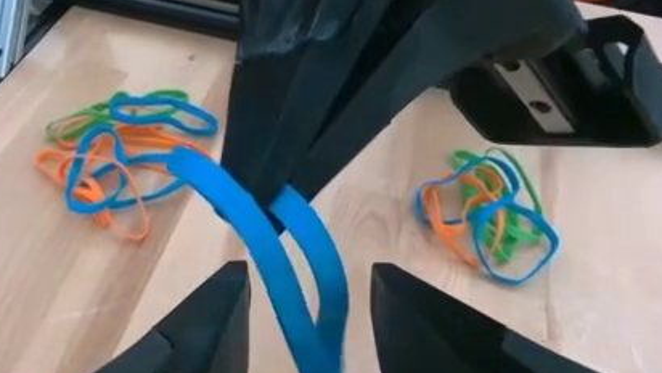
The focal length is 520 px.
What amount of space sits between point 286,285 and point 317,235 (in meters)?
0.013

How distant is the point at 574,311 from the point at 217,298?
30.6 centimetres

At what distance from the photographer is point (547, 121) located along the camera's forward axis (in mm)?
163

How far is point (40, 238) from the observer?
302 millimetres

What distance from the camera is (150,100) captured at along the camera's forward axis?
373mm

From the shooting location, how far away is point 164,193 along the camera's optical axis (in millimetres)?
335

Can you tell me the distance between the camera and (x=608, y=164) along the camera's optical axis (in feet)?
1.393

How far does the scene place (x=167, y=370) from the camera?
6.0cm

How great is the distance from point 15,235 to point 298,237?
278mm

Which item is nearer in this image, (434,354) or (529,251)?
(434,354)

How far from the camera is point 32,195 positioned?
0.321m

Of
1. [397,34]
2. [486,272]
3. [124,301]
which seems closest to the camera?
[397,34]

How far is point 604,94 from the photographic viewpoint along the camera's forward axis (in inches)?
5.75

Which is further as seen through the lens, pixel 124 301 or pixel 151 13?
pixel 151 13

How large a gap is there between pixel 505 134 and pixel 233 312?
0.131 m

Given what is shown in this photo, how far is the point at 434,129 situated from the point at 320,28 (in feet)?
1.091

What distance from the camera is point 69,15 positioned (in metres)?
0.445

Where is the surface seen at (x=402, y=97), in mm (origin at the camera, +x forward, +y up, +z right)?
(111, 18, 14)

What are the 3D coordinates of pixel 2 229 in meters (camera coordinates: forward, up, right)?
(0.302, -0.027, -0.207)

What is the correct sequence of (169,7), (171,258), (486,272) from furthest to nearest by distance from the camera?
1. (169,7)
2. (486,272)
3. (171,258)

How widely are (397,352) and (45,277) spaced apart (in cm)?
26.7

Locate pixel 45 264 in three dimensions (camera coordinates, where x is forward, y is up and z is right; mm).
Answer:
(292, -47, -172)

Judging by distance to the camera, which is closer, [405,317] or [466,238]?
[405,317]
